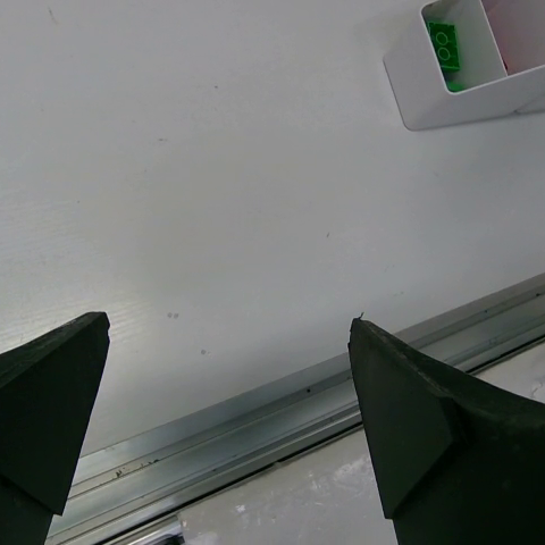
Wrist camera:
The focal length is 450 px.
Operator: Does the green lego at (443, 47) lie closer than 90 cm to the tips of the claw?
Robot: Yes.
